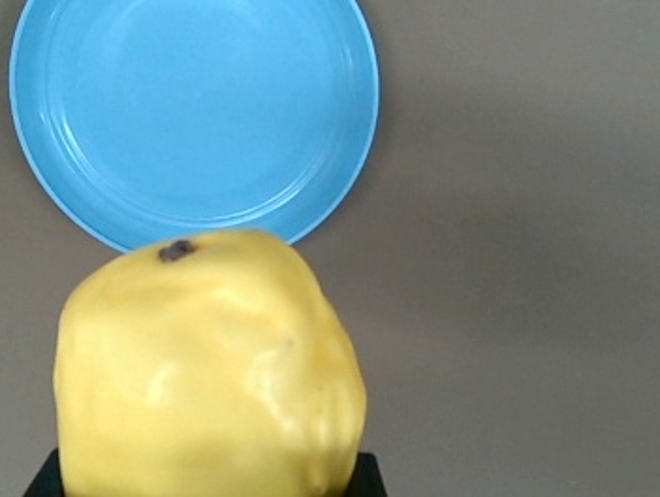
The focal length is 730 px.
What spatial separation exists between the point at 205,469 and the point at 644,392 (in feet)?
1.528

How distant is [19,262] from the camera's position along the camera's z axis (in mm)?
437

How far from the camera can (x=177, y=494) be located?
0.125m

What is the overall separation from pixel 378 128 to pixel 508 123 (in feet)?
0.251

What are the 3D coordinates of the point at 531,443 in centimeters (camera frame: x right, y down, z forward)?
(14.0, 13.7, 53.0)

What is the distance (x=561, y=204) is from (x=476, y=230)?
5.4 cm

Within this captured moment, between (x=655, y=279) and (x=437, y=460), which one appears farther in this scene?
(x=437, y=460)

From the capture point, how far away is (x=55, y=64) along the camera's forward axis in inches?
15.06

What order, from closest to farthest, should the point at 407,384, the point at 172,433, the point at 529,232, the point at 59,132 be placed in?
1. the point at 172,433
2. the point at 59,132
3. the point at 529,232
4. the point at 407,384

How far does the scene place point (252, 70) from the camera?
1.309 feet

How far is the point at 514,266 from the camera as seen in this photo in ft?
1.550

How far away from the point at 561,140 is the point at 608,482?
10.48 inches

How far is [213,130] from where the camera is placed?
0.411 meters

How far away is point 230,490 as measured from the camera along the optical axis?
0.126 meters

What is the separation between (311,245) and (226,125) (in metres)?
0.093

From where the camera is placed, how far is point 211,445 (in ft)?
0.407

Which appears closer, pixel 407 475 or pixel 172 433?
pixel 172 433

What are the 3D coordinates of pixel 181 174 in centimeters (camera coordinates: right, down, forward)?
(-8.7, -4.4, 41.9)

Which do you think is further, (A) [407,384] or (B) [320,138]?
(A) [407,384]

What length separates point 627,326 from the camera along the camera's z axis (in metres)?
0.499

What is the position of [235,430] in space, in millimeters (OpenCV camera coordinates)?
(-16, 31, 124)

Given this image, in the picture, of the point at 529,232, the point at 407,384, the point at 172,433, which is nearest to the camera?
the point at 172,433

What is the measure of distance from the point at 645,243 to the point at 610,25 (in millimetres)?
141
